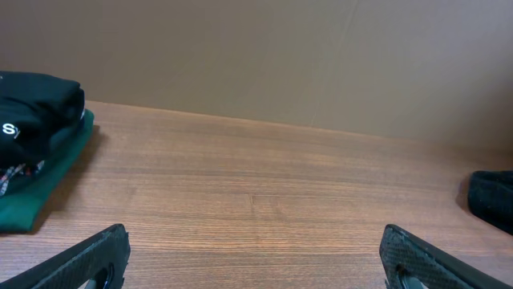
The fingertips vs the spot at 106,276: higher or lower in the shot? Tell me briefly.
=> The fingertips are higher in the shot.
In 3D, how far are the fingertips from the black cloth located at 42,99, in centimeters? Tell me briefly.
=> It measures 37.9 centimetres.
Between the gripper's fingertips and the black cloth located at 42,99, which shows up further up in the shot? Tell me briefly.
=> In the shot, the black cloth located at 42,99 appears further up.
